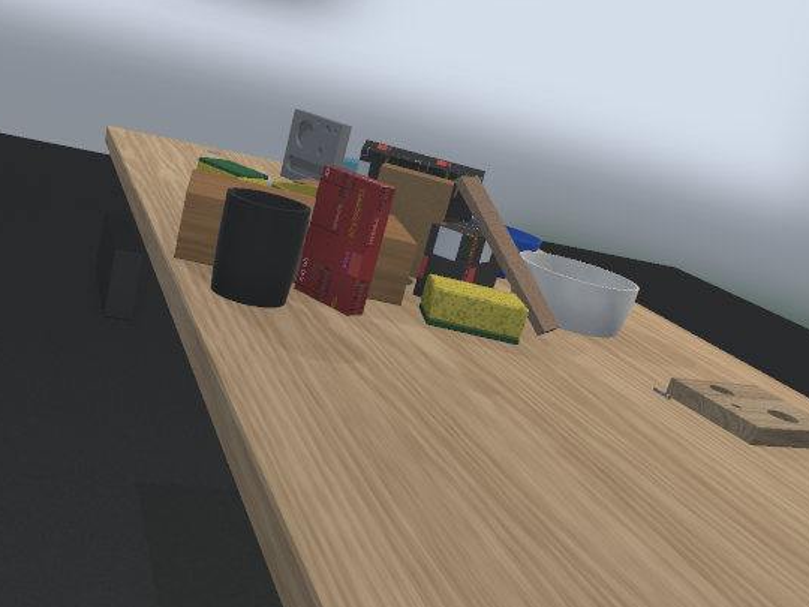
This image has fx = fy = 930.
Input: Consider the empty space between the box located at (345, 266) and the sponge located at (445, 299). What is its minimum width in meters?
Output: 0.07
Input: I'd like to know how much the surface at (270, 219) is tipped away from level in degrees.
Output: 90
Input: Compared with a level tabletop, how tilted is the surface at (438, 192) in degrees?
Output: 90
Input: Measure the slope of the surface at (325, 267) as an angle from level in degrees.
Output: 90
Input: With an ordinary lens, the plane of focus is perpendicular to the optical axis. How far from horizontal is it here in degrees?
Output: 77
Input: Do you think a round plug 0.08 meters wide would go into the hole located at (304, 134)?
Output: Nope
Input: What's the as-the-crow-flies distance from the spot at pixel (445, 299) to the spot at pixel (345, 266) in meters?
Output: 0.11
